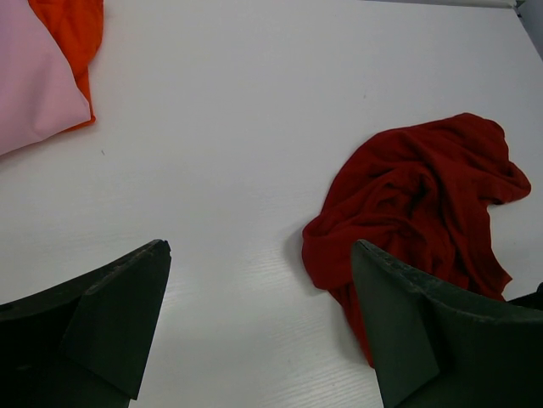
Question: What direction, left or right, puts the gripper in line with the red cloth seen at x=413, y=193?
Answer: right

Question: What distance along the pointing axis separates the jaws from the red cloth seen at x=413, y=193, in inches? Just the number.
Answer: 7.9

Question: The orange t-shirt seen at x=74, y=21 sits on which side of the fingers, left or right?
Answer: left

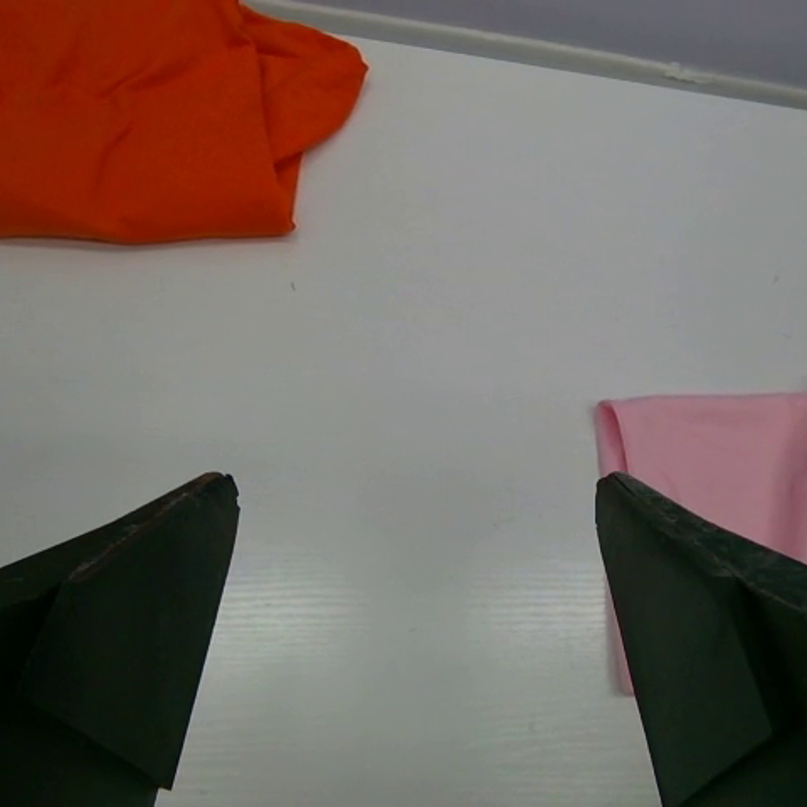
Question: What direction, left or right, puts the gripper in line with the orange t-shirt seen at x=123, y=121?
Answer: left

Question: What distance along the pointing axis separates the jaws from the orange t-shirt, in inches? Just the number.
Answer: 13.0

